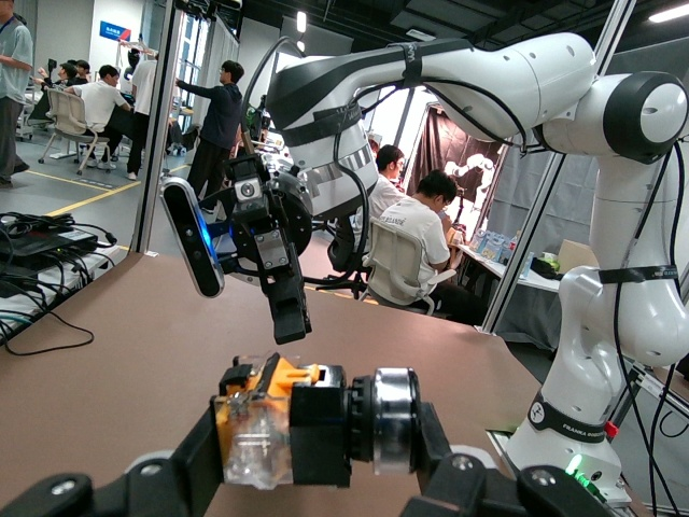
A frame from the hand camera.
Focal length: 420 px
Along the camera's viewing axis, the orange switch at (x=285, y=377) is 14.0 centimeters out.
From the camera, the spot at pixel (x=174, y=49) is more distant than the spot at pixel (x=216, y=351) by 22.8 centimeters.
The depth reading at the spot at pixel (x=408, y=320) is 139.5 centimeters.
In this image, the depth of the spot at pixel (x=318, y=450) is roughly 13.0 centimeters.
